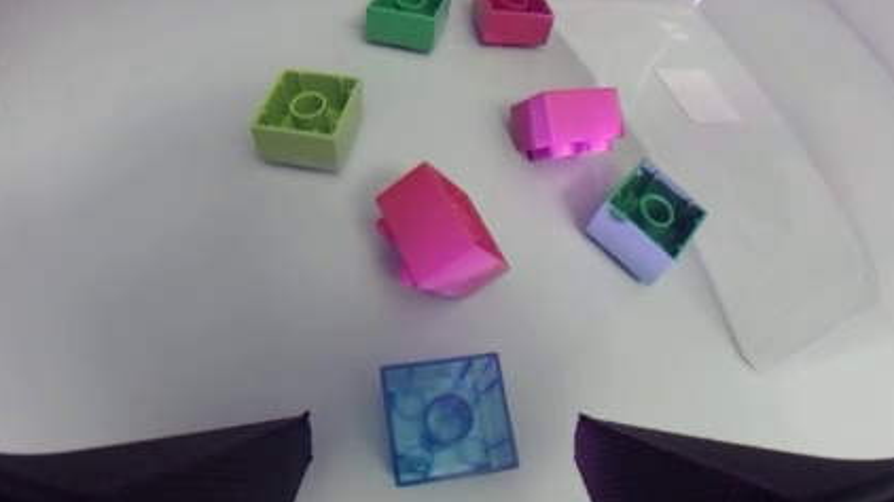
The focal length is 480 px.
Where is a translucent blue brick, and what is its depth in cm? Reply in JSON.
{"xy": [452, 441], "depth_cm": 11.5}
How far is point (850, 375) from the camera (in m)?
0.166
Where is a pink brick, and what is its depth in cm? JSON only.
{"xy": [433, 229], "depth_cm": 12.9}
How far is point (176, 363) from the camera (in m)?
0.137
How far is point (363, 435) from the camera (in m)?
0.137
